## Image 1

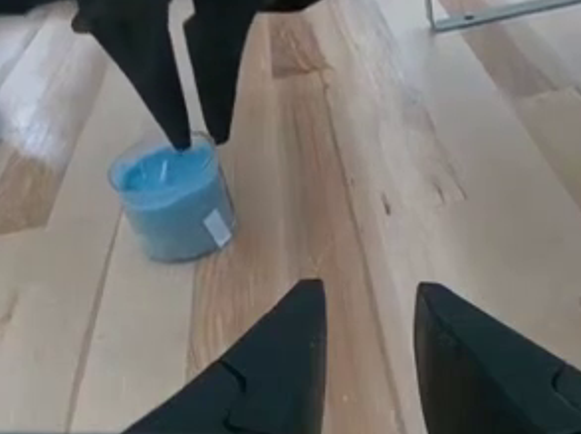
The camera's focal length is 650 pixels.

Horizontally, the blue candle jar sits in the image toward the left.
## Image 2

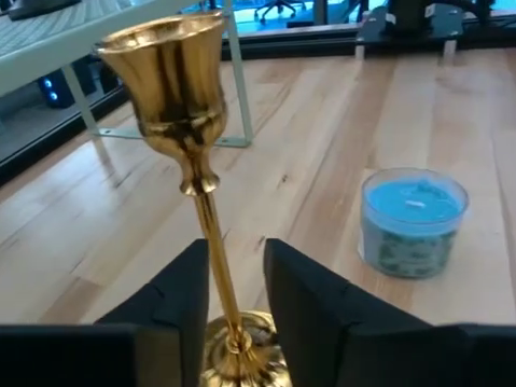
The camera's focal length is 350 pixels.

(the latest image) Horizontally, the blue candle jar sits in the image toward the right.
